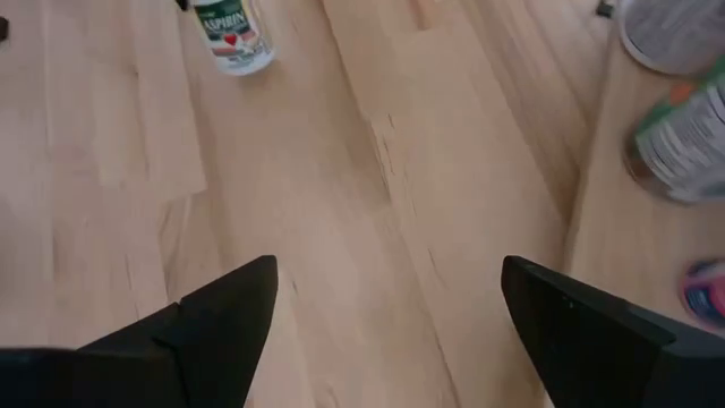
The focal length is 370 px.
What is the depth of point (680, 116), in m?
0.17
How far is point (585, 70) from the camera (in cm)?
28.7
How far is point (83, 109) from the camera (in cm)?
33.6
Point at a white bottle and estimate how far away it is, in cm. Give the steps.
Position in the image: (235, 34)
Endpoints: (206, 42), (262, 22)
Size in the image = sqrt((262 - 206)^2 + (42 - 22)^2) = 59 px
True size ≈ 4.4 cm
Depth = focal length * true size / size in the image = 370 * 4.4 / 59 = 27.6 cm
